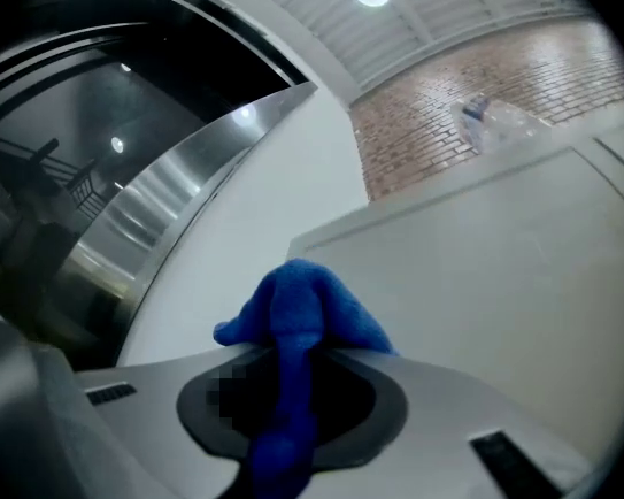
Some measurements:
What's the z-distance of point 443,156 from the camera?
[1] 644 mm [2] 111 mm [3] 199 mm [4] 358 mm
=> [1]
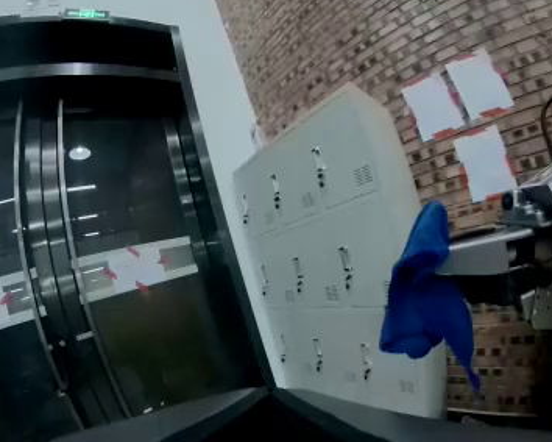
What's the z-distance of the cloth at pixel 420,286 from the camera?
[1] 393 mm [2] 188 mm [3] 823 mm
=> [2]
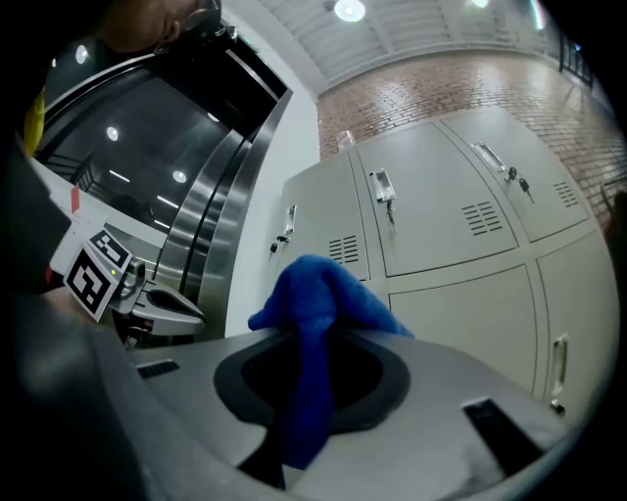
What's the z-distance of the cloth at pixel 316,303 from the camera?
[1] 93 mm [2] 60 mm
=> [1]
